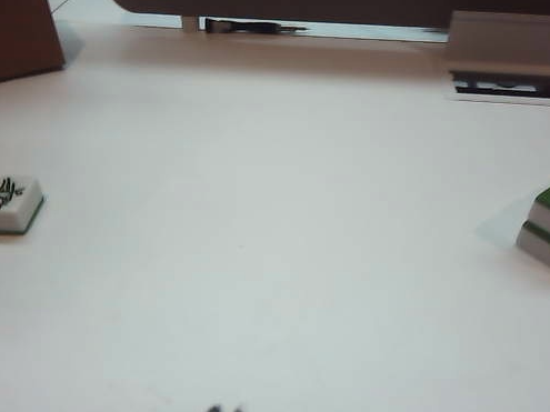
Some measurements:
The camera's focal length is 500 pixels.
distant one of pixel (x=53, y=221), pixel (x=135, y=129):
pixel (x=135, y=129)
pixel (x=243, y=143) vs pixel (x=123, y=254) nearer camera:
pixel (x=123, y=254)
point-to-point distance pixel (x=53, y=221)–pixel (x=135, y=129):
138mm
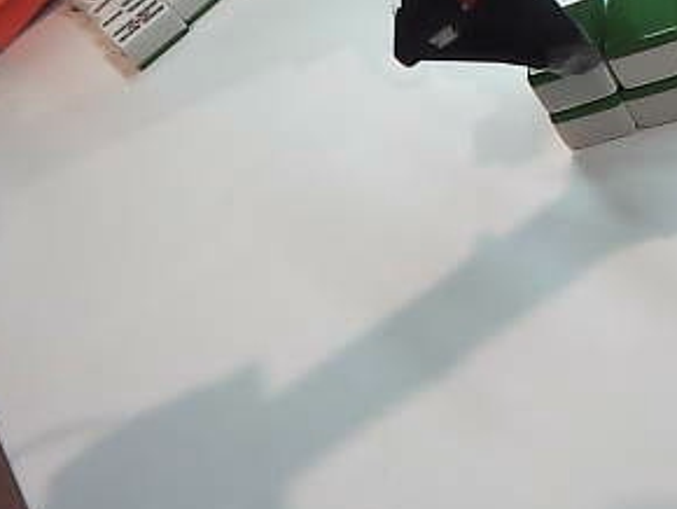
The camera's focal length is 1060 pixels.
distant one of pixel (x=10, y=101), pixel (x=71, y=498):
pixel (x=10, y=101)
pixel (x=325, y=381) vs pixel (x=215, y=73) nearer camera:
pixel (x=325, y=381)
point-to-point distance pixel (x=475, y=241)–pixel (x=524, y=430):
101mm
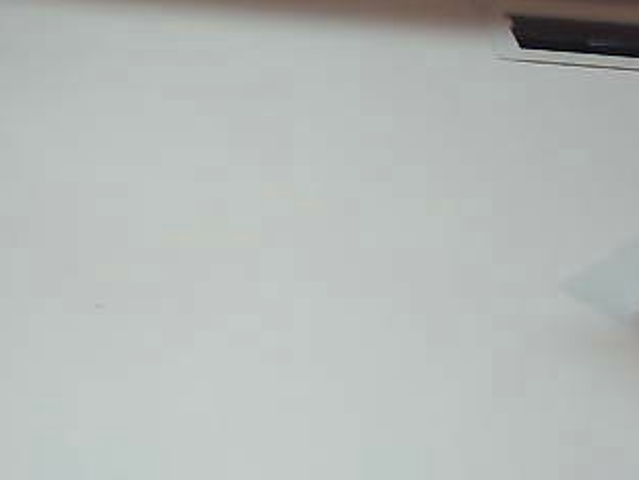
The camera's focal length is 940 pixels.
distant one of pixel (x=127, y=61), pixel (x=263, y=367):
pixel (x=127, y=61)
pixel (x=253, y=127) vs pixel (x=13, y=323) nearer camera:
pixel (x=13, y=323)
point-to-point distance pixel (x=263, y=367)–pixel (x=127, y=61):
242mm
